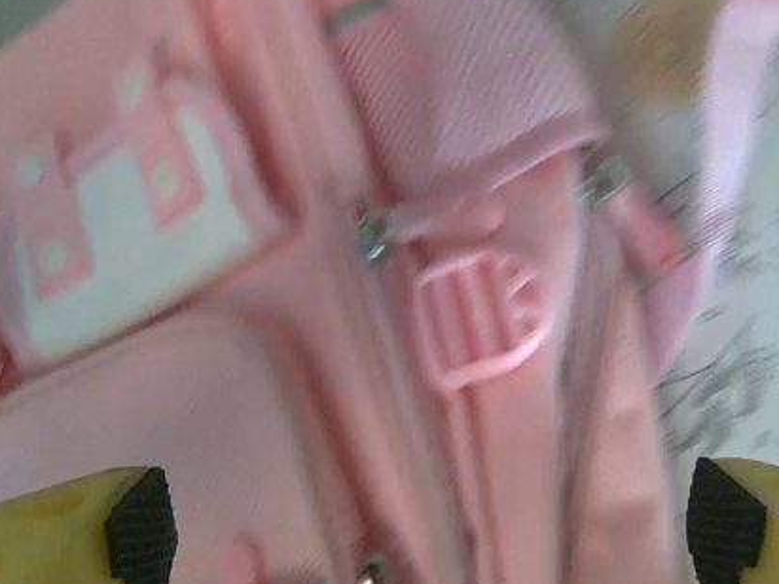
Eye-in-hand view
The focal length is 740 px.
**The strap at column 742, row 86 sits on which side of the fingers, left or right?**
Hmm, right.

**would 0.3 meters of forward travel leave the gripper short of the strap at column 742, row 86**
no

